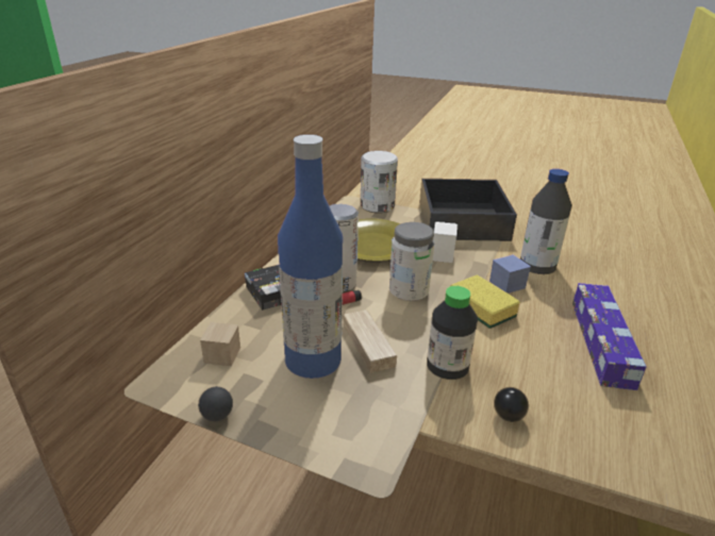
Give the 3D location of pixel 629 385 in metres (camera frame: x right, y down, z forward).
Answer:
(0.340, 0.147, 0.690)

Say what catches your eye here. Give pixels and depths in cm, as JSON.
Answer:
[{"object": "block", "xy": [369, 341], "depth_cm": 72.5}, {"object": "ball", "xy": [215, 403], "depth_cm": 60.3}, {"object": "bottle", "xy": [547, 224], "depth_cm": 88.2}]

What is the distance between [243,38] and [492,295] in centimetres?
91.8

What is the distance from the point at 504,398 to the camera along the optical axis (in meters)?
0.62

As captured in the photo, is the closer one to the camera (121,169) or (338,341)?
(338,341)

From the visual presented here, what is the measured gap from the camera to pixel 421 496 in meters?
1.26

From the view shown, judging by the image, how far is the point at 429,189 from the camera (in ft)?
3.77

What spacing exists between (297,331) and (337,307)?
57 millimetres

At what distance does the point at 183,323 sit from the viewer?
51.90 inches

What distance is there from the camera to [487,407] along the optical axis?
65.9cm

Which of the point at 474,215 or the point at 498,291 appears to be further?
the point at 474,215

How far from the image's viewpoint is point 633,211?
45.60 inches

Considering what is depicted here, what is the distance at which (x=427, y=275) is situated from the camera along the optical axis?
828mm

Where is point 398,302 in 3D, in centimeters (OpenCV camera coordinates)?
(6.3, 5.4, 84.4)

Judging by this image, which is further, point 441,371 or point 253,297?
point 253,297

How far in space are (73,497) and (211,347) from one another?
25.51 inches

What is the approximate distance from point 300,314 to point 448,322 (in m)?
0.18

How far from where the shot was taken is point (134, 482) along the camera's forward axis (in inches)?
49.52
